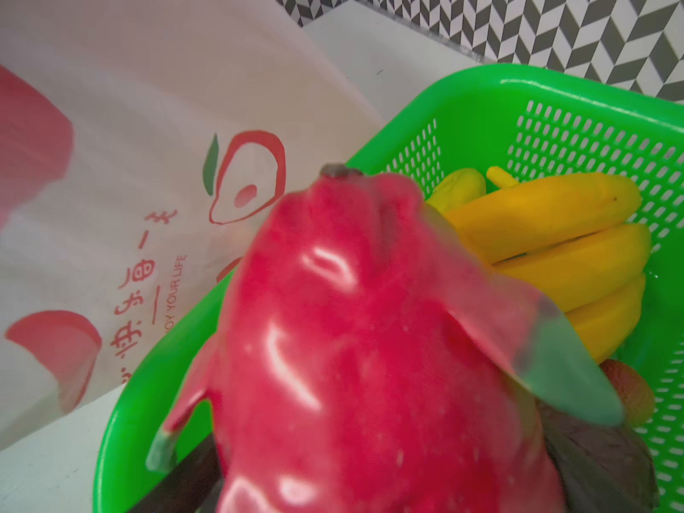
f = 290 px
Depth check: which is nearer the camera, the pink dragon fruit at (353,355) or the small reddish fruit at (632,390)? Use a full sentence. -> In the depth comparison of the pink dragon fruit at (353,355) and the small reddish fruit at (632,390), the closer one is the pink dragon fruit.
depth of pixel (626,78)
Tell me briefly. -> The camera sees pixel (626,78) at a depth of 277 millimeters.
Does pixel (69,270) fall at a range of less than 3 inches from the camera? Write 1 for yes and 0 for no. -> 0
